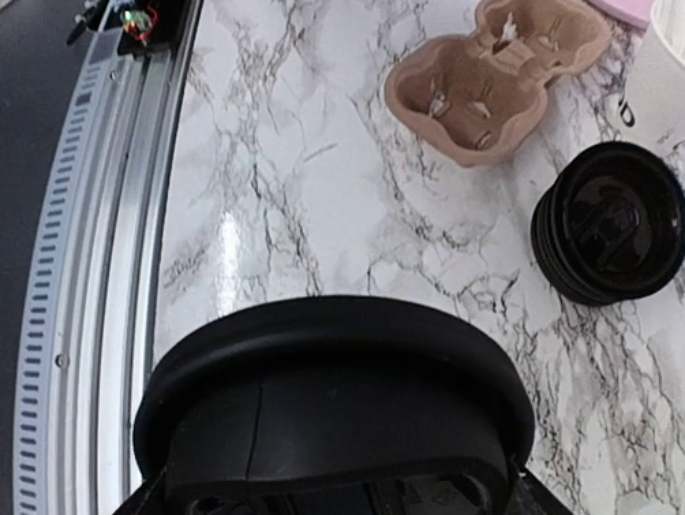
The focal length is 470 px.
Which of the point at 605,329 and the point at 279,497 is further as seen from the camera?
the point at 605,329

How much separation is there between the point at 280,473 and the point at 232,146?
1.076 feet

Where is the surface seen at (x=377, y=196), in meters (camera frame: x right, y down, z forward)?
(0.025, -0.043, 0.331)

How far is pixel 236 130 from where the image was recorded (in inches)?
14.31

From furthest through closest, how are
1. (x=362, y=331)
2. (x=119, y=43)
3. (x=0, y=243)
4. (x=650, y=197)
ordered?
(x=119, y=43) > (x=0, y=243) > (x=650, y=197) > (x=362, y=331)

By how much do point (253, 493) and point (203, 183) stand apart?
12.35 inches

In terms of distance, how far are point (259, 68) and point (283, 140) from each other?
83mm

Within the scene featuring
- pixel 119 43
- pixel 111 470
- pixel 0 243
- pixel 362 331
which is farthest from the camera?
pixel 119 43

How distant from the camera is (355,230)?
0.324 m

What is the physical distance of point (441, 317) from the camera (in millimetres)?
77

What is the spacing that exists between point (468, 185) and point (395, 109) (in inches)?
3.00

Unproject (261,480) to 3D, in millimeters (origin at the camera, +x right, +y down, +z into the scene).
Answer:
(-12, 32, 62)

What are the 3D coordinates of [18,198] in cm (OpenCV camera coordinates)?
(-30.7, -5.6, 37.1)

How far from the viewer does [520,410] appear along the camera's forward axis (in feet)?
0.266

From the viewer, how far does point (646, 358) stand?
272 mm

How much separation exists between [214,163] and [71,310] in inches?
6.46

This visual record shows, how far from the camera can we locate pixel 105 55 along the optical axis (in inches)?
16.61

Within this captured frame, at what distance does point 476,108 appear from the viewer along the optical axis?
0.345m

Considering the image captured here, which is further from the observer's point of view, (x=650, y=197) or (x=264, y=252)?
(x=264, y=252)

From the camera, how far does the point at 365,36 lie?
38.8 cm

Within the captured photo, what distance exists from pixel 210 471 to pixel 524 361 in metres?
0.258

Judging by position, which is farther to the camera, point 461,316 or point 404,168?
point 404,168

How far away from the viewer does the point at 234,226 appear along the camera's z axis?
334 mm
